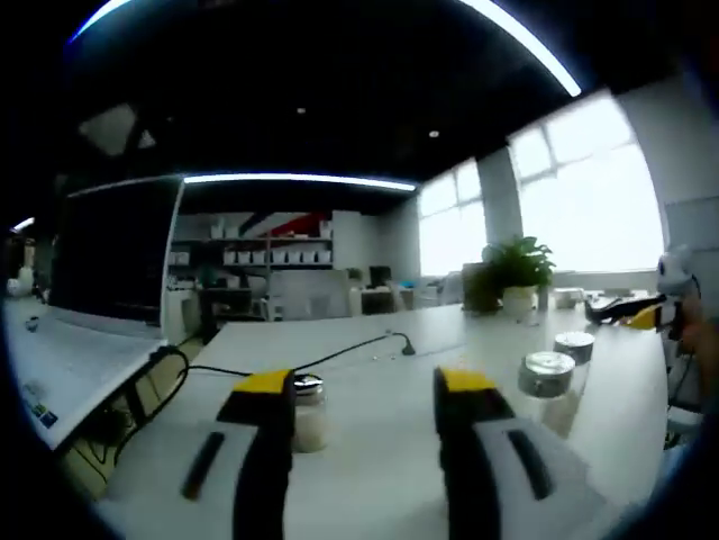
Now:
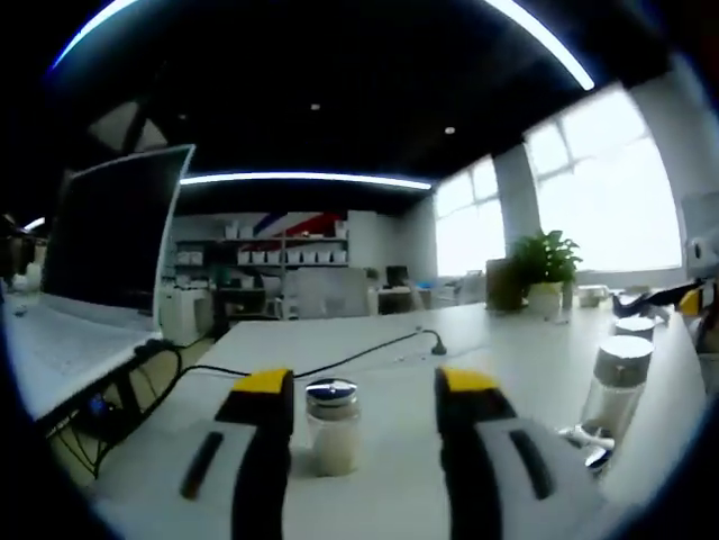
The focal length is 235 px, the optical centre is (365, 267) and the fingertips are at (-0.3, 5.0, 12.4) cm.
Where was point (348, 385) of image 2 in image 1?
[316, 381]
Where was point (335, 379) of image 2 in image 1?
[306, 374]
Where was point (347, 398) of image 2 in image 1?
[316, 389]
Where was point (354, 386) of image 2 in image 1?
[323, 380]
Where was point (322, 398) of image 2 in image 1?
[298, 389]
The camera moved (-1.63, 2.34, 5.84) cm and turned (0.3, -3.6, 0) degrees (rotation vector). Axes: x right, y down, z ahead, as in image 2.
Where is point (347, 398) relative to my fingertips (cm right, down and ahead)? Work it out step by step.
In image 1: (316, 389)
Lens distortion: too large to triangulate
Depth by eye ~ 16.6 cm
Right of the camera ~ -1.4 cm
Down from the camera ~ 10.5 cm
Offset = (right, down, depth) - fingertips = (-1.4, 10.5, 16.6) - (-0.3, 5.0, 12.4) = (-1.1, 5.5, 4.2) cm
Is that point where the fingertips would close? no
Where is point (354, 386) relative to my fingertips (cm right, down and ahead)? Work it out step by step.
In image 1: (323, 380)
Lens distortion: too large to triangulate
Depth by eye ~ 18.4 cm
Right of the camera ~ -1.0 cm
Down from the camera ~ 10.3 cm
Offset = (right, down, depth) - fingertips = (-1.0, 10.3, 18.4) - (-0.3, 5.0, 12.4) = (-0.7, 5.3, 6.0) cm
Is that point where the fingertips would close? no
